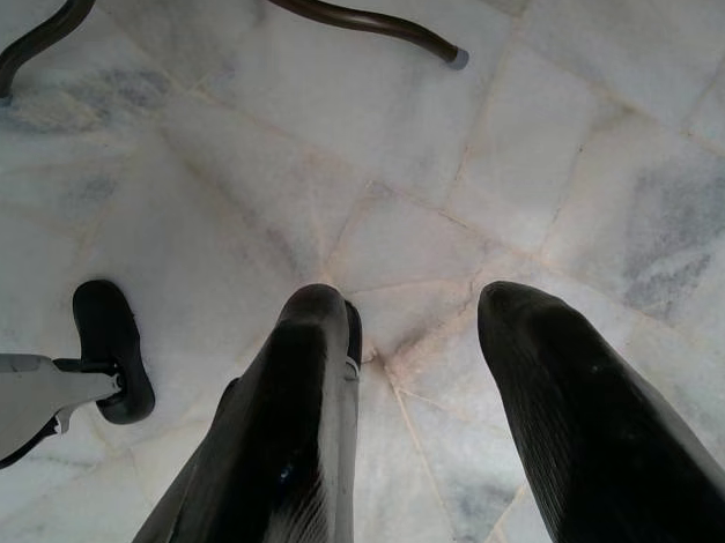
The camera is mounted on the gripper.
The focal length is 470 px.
The image puts point x=29, y=328 at a depth of 24.3 in.
From where the picture was taken, point x=611, y=305 is about 24.6 in away.
The camera sees point x=581, y=270 at a depth of 24.5 in.
Point x=317, y=144 lies at roughly 24.5 in from the camera.
Point x=611, y=305 and point x=701, y=372 are 6.0 in apart.
